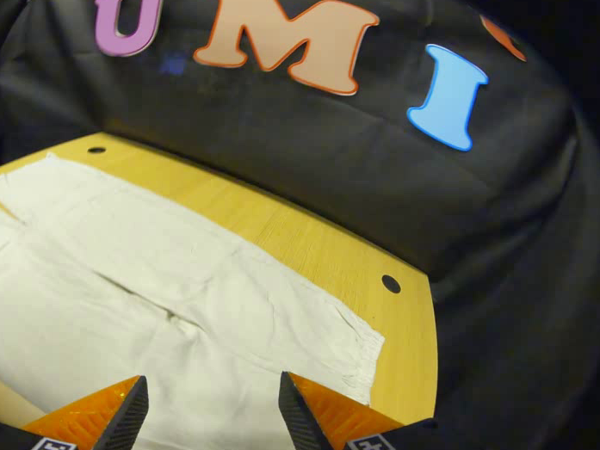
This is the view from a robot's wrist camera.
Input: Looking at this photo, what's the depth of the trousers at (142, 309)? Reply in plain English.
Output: The distance from the camera to the trousers at (142, 309) is 10.7 in.
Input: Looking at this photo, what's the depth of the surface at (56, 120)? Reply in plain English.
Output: The distance from the camera to the surface at (56, 120) is 20.2 in.
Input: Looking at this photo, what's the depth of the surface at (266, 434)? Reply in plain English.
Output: The distance from the camera to the surface at (266, 434) is 8.3 in.
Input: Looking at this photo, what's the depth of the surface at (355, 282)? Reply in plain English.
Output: The distance from the camera to the surface at (355, 282) is 20.9 in.
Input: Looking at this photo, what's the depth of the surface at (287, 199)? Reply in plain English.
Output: The distance from the camera to the surface at (287, 199) is 27.7 in.
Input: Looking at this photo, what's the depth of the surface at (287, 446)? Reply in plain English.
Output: The distance from the camera to the surface at (287, 446) is 8.2 in.
